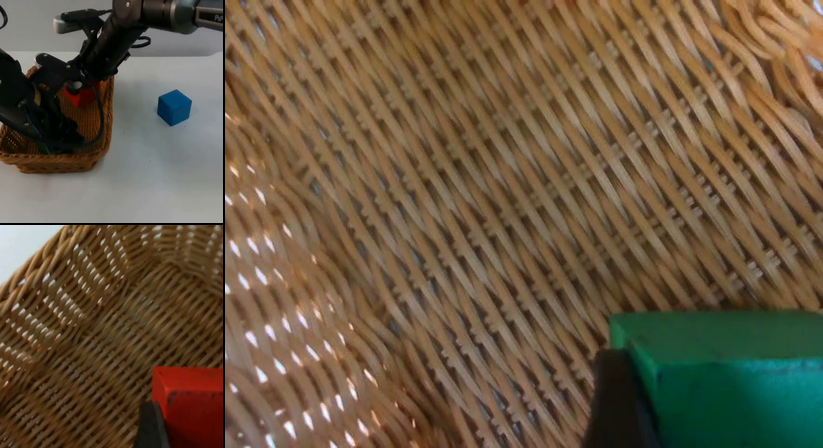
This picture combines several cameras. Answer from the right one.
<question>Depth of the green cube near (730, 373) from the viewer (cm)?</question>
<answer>9.4</answer>
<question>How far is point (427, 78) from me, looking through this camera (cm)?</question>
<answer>17.1</answer>
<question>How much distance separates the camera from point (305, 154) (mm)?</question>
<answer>173</answer>
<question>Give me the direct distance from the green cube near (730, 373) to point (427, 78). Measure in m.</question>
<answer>0.121</answer>
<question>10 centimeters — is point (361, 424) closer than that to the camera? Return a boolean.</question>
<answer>false</answer>
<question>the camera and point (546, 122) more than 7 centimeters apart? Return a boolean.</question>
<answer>true</answer>
